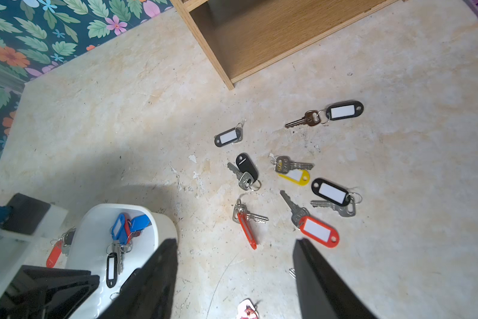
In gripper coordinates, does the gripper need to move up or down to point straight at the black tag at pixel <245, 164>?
Down.
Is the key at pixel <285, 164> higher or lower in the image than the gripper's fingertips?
Higher.
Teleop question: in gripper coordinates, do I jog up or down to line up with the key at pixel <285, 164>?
Down.
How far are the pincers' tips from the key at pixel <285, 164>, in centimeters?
22.2 centimeters.
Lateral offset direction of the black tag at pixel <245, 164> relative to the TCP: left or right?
Right.
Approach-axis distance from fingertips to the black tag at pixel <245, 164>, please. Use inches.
8.1 inches.
